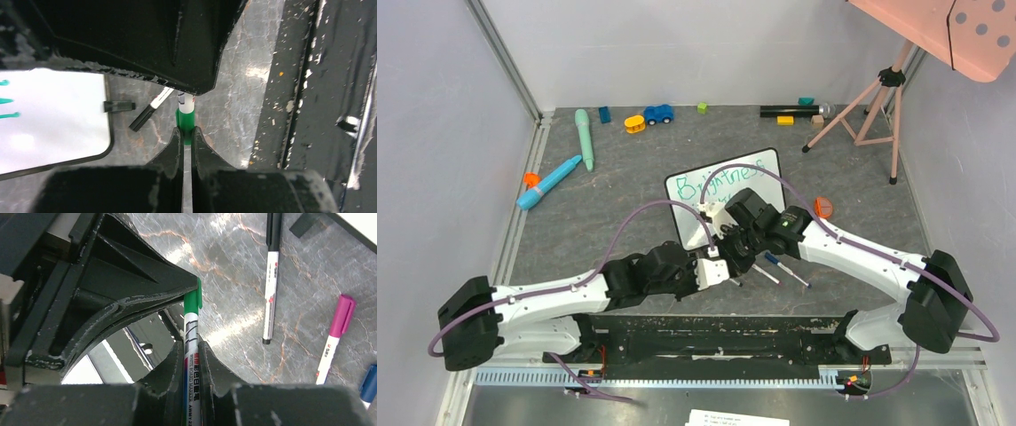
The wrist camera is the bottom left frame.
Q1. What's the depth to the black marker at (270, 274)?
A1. 0.213 meters

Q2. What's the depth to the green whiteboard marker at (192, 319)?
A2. 0.149 meters

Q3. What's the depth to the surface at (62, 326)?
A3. 0.087 meters

